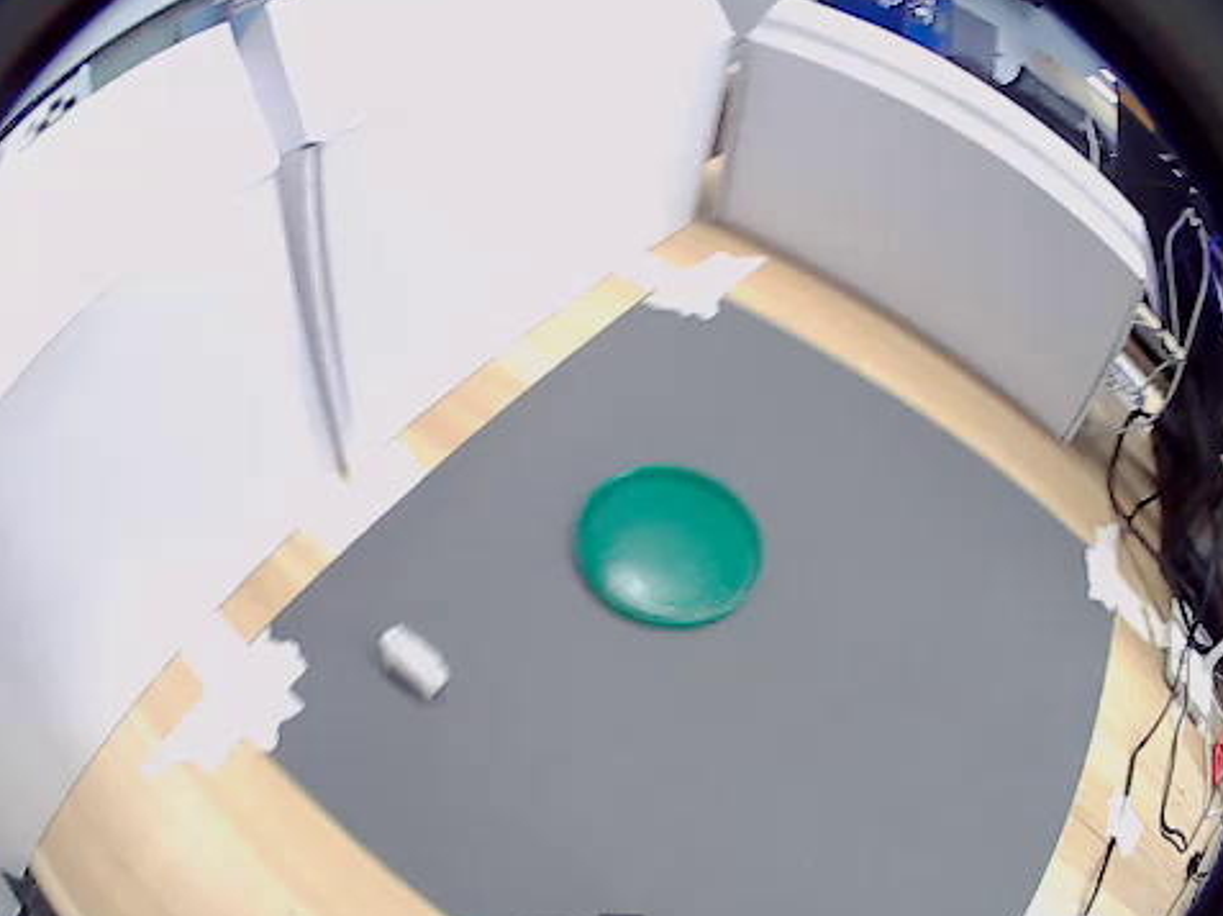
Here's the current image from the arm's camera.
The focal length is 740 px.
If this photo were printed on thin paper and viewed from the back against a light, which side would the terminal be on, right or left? Right.
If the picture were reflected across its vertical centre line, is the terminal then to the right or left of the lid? Right.
